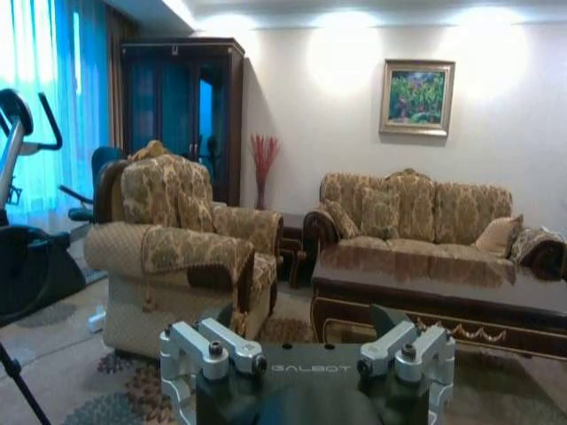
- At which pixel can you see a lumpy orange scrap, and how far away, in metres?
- not in frame
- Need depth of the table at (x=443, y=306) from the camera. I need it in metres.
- around 1.59 m
